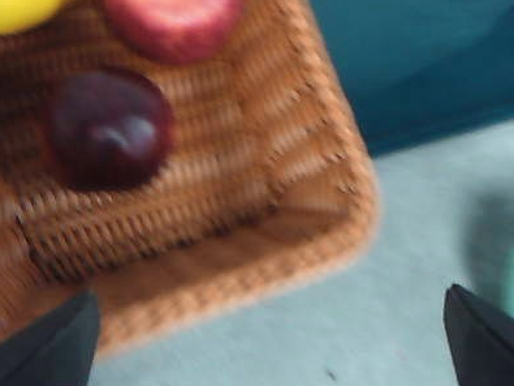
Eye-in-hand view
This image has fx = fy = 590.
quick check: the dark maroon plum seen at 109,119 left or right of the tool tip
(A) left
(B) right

A

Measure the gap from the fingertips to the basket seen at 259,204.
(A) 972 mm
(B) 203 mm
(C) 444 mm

B

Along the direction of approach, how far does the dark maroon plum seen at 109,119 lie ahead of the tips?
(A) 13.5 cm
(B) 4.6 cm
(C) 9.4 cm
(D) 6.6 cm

A

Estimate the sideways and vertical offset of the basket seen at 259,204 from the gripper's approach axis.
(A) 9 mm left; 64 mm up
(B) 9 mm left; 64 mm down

B

